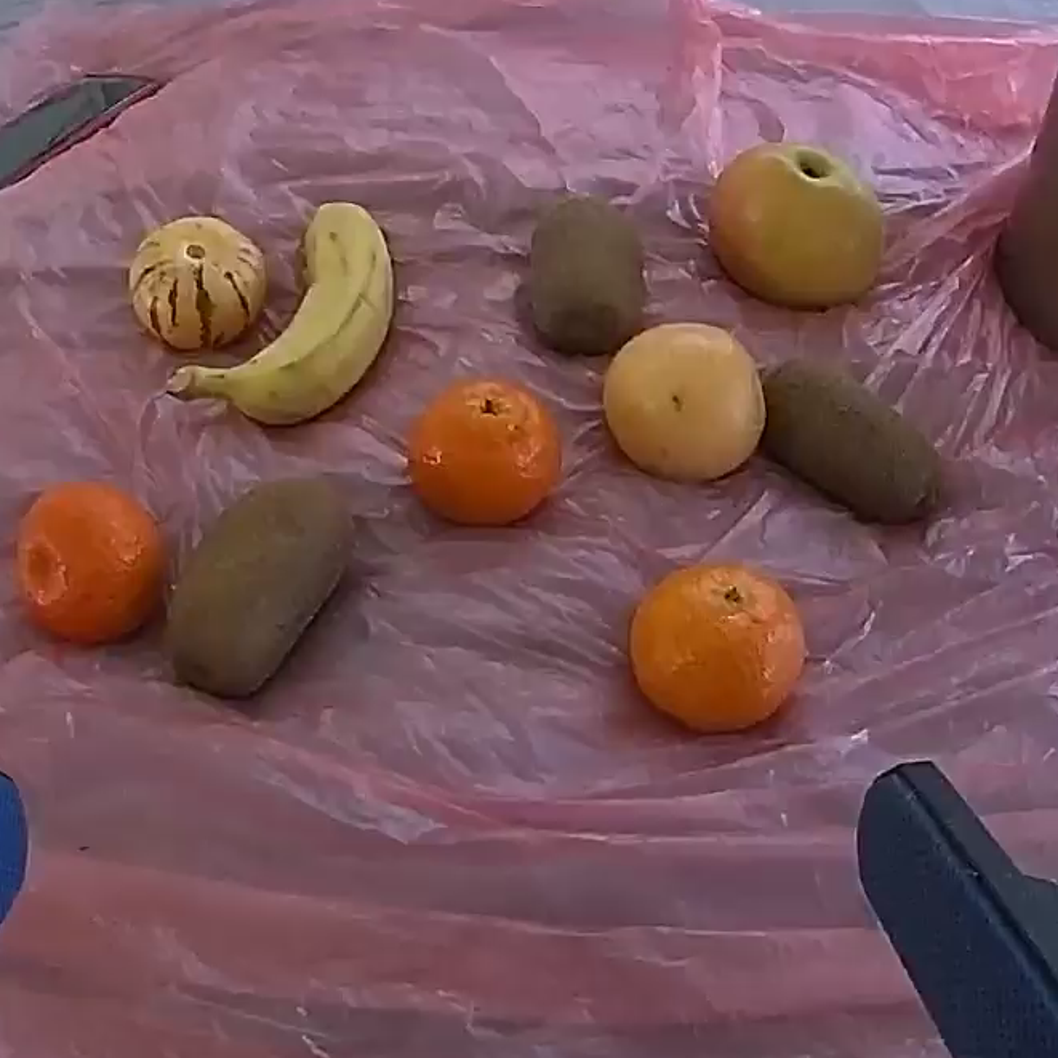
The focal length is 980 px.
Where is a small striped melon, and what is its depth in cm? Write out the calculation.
Position in the image: (197, 280)
Edges: (128, 291), (269, 275)
Size in the image = sqrt((269 - 128)^2 + (291 - 275)^2) = 142 px
Real size: about 5.4 cm
Depth = focal length * real size / size in the image = 980 * 5.4 / 142 = 37.3 cm
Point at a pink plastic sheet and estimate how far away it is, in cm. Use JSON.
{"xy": [432, 850], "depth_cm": 20.8}
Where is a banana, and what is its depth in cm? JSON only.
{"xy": [319, 324], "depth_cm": 33.4}
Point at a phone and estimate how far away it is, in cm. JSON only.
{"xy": [34, 138], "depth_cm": 51.7}
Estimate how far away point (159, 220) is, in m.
0.405
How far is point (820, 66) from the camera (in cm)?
46.5
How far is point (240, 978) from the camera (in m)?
0.188
